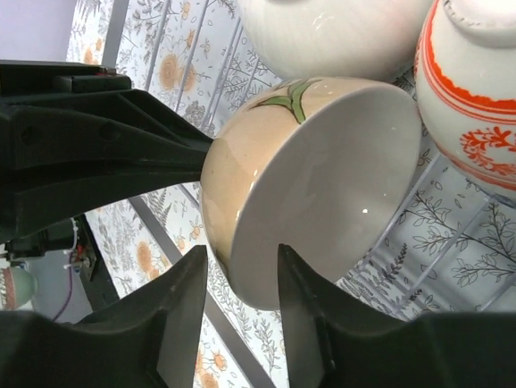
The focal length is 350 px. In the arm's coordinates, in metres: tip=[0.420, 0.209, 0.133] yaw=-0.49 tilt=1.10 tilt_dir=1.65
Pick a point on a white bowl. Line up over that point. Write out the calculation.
White bowl: at (334, 26)
Where the gripper would land: (241, 252)
Error right in the image ~ 0.018 m
Error up in the image ~ 0.104 m
Image right, in the arm's axes = (cos(yaw), sin(yaw)) = (cos(-0.49), sin(-0.49)) = (0.882, -0.471)
Image up, in the arm's axes = (-sin(yaw), cos(yaw)) = (0.471, 0.882)
Move = error right * image right + error up * image up = 0.018 * (0.882, -0.471) + 0.104 * (0.471, 0.882) = (0.065, 0.083) m
New position = tip + move = (0.420, 0.209) + (0.065, 0.083) = (0.485, 0.292) m
Distance to move = sqrt(0.065**2 + 0.083**2) = 0.105 m
Lined up before the move (within 0.02 m)? 0.105 >= 0.02, so no
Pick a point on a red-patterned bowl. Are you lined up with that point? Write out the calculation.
Red-patterned bowl: at (486, 97)
Where the gripper would land: (241, 252)
Error right in the image ~ 0.082 m
Error up in the image ~ 0.054 m
Image right, in the arm's axes = (cos(yaw), sin(yaw)) = (cos(-0.49), sin(-0.49)) = (0.882, -0.471)
Image up, in the arm's axes = (-sin(yaw), cos(yaw)) = (0.471, 0.882)
Move = error right * image right + error up * image up = 0.082 * (0.882, -0.471) + 0.054 * (0.471, 0.882) = (0.098, 0.009) m
New position = tip + move = (0.420, 0.209) + (0.098, 0.009) = (0.518, 0.218) m
Distance to move = sqrt(0.098**2 + 0.009**2) = 0.098 m
Lined up (within 0.02 m)? 0.098 >= 0.02, so no
